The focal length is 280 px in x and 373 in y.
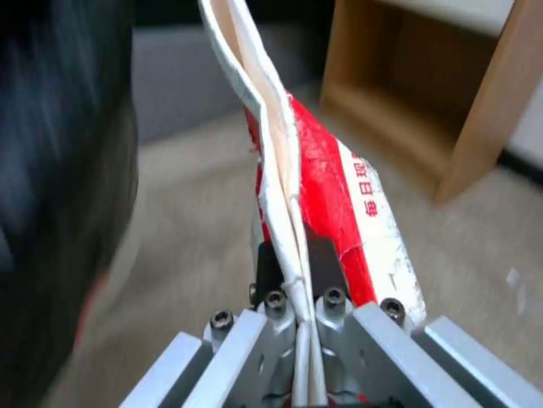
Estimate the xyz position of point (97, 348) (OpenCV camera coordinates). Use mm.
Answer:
(-215, 137, 341)

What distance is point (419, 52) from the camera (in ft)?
2.750

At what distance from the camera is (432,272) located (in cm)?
48.6

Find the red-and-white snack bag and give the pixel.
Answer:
[334,210]

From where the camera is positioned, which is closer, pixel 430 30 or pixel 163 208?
pixel 163 208

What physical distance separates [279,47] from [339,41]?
0.172 metres

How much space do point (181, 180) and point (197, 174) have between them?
0.035 meters

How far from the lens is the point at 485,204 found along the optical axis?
2.108 feet

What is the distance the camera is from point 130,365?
33.3cm

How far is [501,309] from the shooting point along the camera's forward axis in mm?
449

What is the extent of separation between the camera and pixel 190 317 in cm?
38.2

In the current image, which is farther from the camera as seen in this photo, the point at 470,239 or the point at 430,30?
the point at 430,30

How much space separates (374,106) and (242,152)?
386 millimetres

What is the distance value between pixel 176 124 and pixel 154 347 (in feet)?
1.417

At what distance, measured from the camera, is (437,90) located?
816 mm

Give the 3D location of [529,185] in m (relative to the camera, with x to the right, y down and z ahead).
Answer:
(0.665, -0.030, 0.712)

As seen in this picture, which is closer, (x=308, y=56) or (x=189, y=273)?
(x=189, y=273)

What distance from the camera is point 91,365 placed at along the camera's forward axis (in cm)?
32.8
